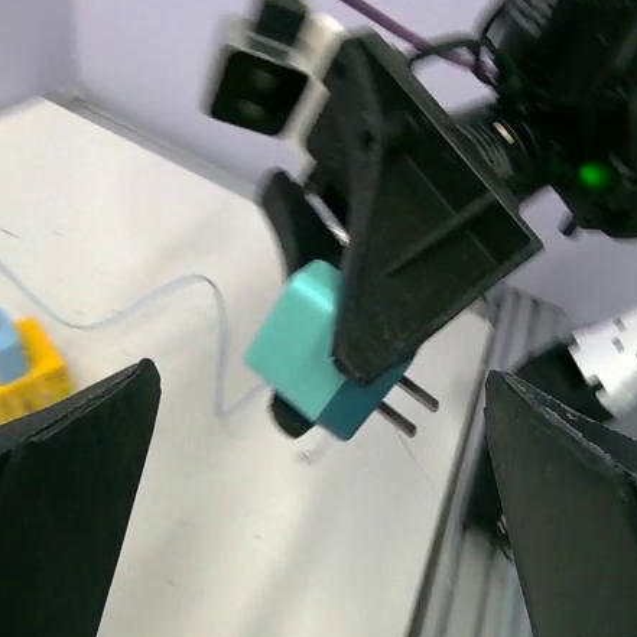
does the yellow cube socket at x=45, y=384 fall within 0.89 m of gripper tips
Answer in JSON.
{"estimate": true}
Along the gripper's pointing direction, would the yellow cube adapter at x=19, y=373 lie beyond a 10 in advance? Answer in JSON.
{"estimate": false}
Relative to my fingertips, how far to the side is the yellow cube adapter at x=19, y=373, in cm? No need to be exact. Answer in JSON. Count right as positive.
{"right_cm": -24}
